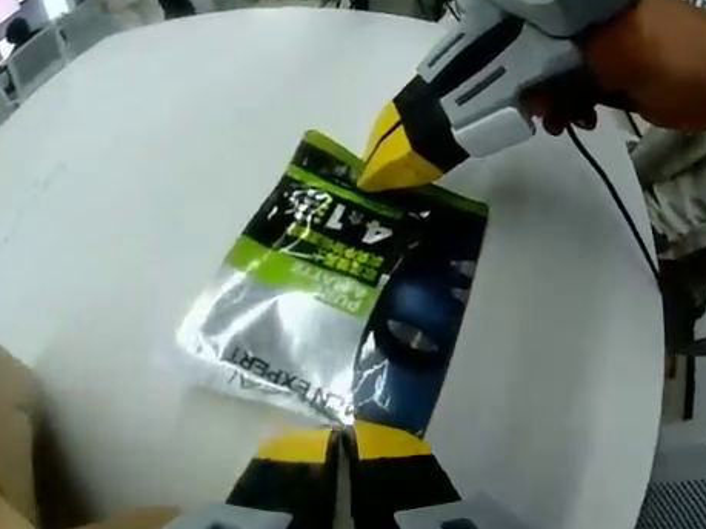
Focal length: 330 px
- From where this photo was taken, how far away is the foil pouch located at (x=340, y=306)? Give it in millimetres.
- 152 mm.
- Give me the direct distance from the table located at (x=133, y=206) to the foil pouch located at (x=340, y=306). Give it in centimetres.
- 17.0 cm.
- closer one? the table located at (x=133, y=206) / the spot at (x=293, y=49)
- The table located at (x=133, y=206).
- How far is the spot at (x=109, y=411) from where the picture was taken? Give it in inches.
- 4.9 in.
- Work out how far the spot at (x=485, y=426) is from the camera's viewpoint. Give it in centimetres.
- 12.8 cm.
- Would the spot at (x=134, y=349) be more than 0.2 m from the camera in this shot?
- No.
